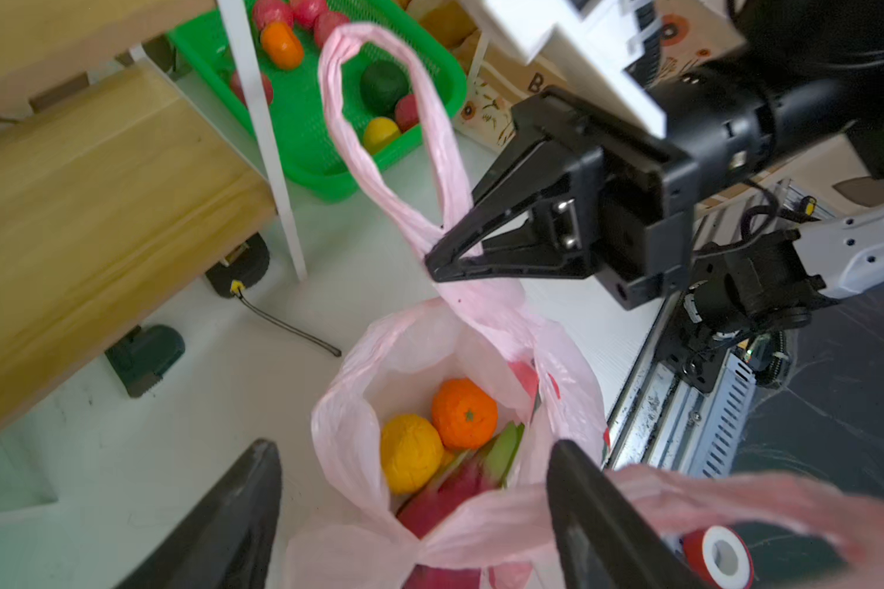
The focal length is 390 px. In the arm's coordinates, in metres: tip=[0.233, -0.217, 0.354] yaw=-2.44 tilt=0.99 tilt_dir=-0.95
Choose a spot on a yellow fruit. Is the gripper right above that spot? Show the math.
Yellow fruit: at (410, 453)
Going straight down, the gripper lands at: (371, 474)
Offset right in the image ≈ 0.029 m
Offset up in the image ≈ 0.014 m
Image right, in the arm's axes = (cos(yaw), sin(yaw)) = (cos(-2.44), sin(-2.44)) = (-0.764, -0.645)
Image up, in the arm's axes = (-sin(yaw), cos(yaw)) = (0.645, -0.764)
Move = offset right × image right + offset up × image up = 0.029 × (-0.764, -0.645) + 0.014 × (0.645, -0.764) = (-0.013, -0.029) m
New position = tip + move = (0.233, -0.217) + (-0.013, -0.029) = (0.220, -0.246) m
Length of the move = √((-0.013)² + (-0.029)²) = 0.032 m
Lined up (within 0.02 m)? 0.032 ≥ 0.02, so no
